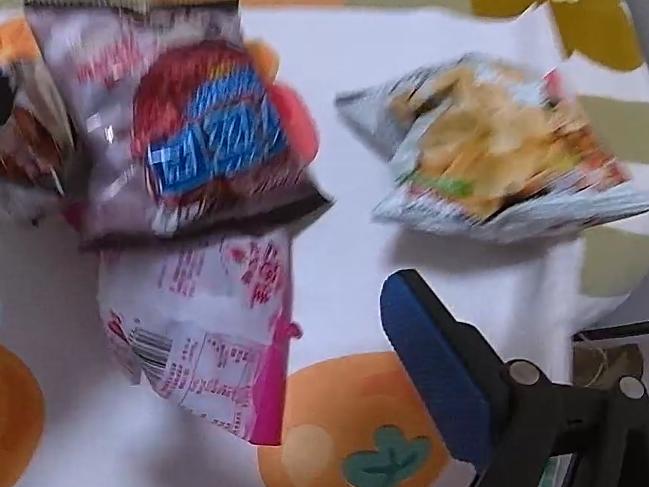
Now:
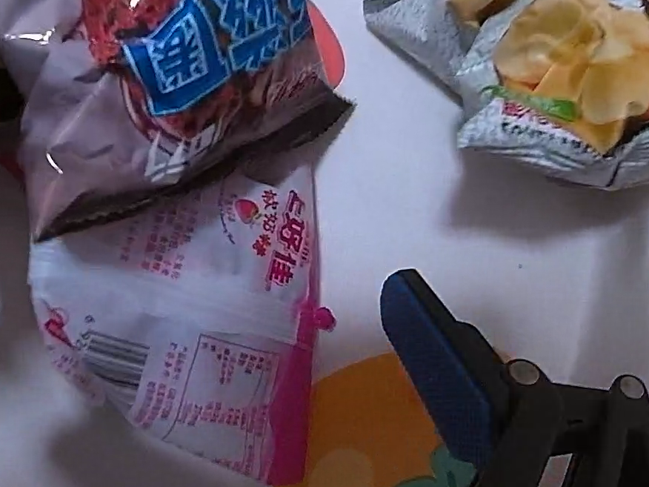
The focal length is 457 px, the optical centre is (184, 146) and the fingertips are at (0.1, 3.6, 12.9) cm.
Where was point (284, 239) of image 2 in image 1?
[263, 274]
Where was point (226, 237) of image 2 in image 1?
[223, 271]
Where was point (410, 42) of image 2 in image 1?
[365, 130]
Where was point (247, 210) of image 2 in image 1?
[238, 254]
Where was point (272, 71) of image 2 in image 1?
[248, 174]
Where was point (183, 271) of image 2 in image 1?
[195, 292]
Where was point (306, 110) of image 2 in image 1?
[286, 203]
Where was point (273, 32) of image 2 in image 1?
[248, 152]
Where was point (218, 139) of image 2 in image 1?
[203, 213]
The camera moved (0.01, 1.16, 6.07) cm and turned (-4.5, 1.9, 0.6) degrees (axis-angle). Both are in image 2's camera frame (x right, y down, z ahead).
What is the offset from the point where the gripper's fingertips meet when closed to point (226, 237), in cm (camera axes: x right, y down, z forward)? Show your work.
Same point in image 1: (223, 271)
Lens distortion: too large to triangulate
Estimated depth ≈ 11.2 cm
Right of the camera = (x - centre x) * depth / focal length = (226 - 184) * 11.2 / 457 = 1.0 cm
Down from the camera = (y - centre y) * depth / focal length = (237 - 146) * 11.2 / 457 = 2.2 cm
From the fingertips = (right, down, depth) - fingertips = (1.0, 2.2, 11.2) - (0.1, 3.6, 12.9) = (0.9, -1.4, -1.7) cm
Between the fingers? maybe
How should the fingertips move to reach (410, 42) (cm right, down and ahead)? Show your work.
Same point in image 1: (365, 130)
Lens distortion: too large to triangulate
Estimated depth ≈ 14.2 cm
Right of the camera ≈ 7.8 cm
Down from the camera ≈ -3.6 cm
From the fingertips = (right, down, depth) - fingertips = (7.8, -3.6, 14.2) - (0.1, 3.6, 12.9) = (7.7, -7.2, 1.3) cm
Between the fingers? no
